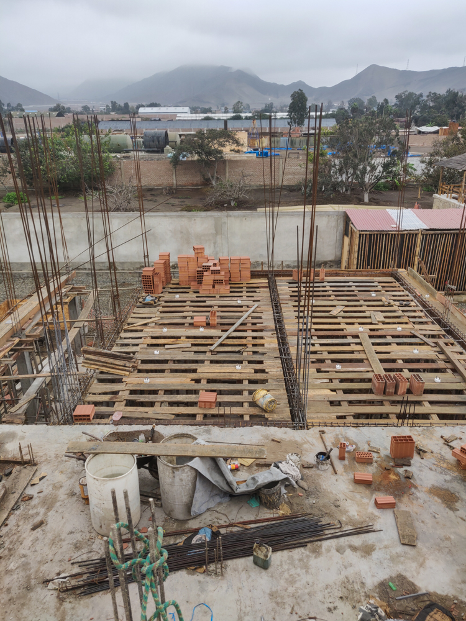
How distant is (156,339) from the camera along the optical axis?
29.6 ft

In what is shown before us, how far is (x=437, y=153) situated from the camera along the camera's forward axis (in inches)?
1067

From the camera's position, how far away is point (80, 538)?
4367 mm

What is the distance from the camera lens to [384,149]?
79.5ft

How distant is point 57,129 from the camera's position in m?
35.8

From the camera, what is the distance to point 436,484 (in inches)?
199

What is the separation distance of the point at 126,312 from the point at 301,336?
14.2 feet

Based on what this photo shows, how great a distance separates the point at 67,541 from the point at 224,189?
2319 cm

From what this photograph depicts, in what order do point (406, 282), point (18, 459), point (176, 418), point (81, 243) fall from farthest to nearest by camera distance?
point (81, 243) → point (406, 282) → point (176, 418) → point (18, 459)

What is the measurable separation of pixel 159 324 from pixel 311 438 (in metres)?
4.88

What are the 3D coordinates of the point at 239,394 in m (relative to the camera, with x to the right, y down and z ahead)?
(0.12, 1.58, 8.12)

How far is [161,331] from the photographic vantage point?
30.1ft

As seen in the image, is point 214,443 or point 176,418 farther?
point 176,418

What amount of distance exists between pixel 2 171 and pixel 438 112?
6961cm

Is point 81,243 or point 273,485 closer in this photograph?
point 273,485

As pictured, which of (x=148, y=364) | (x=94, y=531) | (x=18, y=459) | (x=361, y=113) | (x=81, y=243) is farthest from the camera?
(x=361, y=113)

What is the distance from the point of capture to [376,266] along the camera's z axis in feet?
47.6

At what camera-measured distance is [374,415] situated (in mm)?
7340

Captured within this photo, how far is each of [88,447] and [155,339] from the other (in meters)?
4.41

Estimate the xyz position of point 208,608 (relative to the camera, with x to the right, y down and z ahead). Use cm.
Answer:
(-21, 257, 370)

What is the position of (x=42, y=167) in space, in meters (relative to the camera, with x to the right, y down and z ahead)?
(-11.24, -8.45, 25.31)

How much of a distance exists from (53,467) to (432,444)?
16.0 feet

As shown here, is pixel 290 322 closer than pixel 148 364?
No
